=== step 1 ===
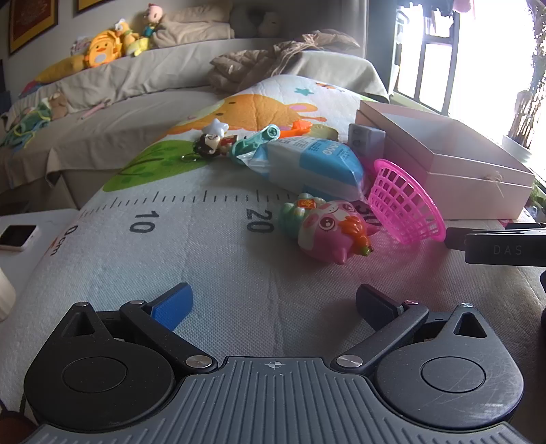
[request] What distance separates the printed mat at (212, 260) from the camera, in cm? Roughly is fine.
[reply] Its depth is about 18 centimeters.
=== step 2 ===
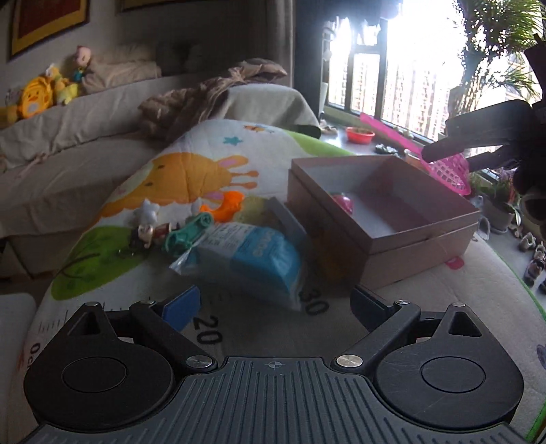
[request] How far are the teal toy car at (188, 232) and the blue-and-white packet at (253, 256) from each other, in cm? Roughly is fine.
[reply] roughly 10 centimeters
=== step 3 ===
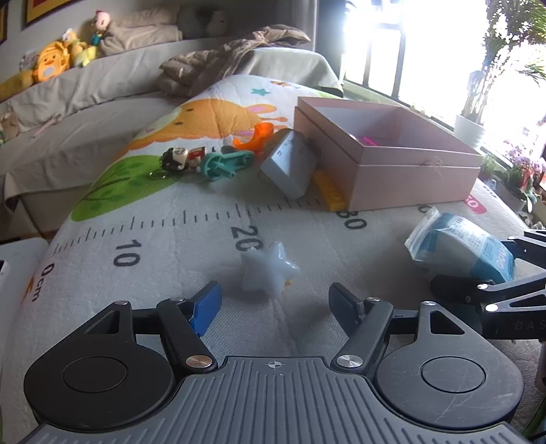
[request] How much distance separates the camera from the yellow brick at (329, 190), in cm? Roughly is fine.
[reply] Around 25 centimeters.
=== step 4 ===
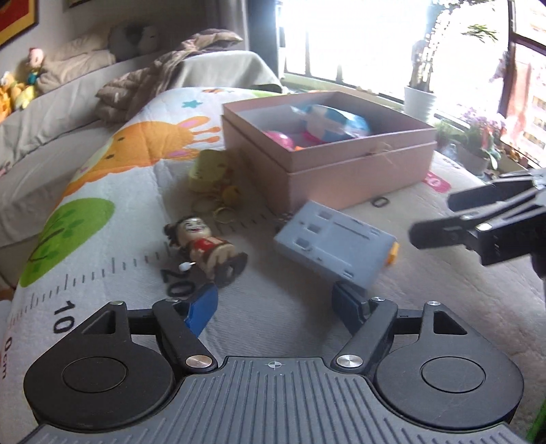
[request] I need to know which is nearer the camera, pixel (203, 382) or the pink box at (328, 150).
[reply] Pretty sure it's pixel (203, 382).
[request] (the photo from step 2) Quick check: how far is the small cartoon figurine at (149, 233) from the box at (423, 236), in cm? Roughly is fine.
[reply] Roughly 29 centimeters in a straight line.
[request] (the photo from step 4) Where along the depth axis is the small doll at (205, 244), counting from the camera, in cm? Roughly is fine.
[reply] Maybe 17 centimeters.
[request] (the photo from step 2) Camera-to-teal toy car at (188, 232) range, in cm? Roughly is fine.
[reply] The camera is 28 centimeters from the teal toy car at (188, 232).
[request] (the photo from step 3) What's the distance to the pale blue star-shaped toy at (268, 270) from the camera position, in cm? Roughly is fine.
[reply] Estimated at 16 centimeters.
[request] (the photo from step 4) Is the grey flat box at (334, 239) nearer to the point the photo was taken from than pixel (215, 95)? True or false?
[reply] True.
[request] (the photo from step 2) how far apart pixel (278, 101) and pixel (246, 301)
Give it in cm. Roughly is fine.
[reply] That's roughly 74 centimeters.
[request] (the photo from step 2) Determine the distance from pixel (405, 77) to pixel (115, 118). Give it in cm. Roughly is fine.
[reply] Straight line: 277 centimeters.
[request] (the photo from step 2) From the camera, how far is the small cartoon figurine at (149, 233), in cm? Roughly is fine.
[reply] Its depth is about 27 centimeters.
